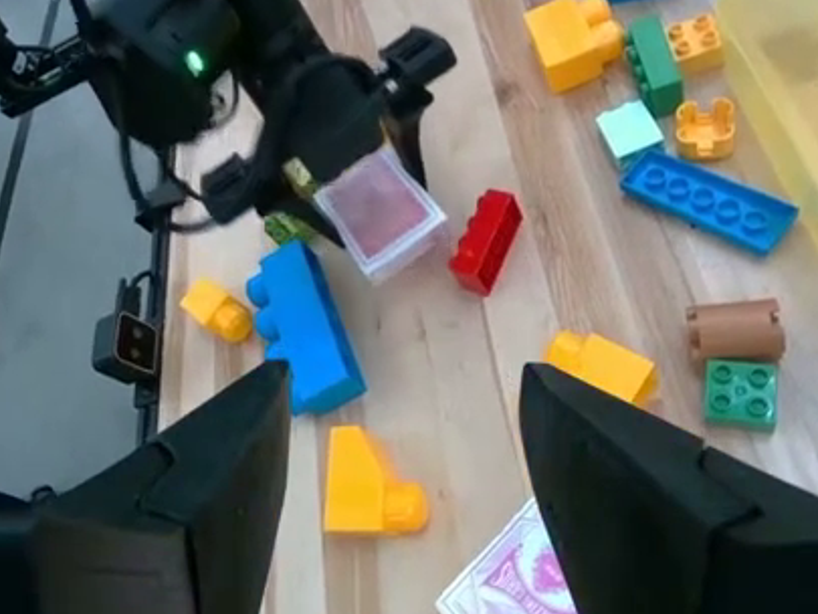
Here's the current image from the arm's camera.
Q: In this picture, how far from the camera is the blue block near (297, 320)?
Options: 679 mm | 473 mm | 229 mm | 329 mm
A: 473 mm
Q: The blue block near (297, 320) sits on which side of the fingers, left or right?
Options: left | right
A: left
Q: How far should you strafe to line up with the red block near (495, 221)?
Options: 87 mm to the right | 87 mm to the left
A: 87 mm to the right
Q: How far is the orange block near (374, 503) from where the picture was taken?
Options: 385 mm | 827 mm | 1777 mm | 179 mm
A: 385 mm
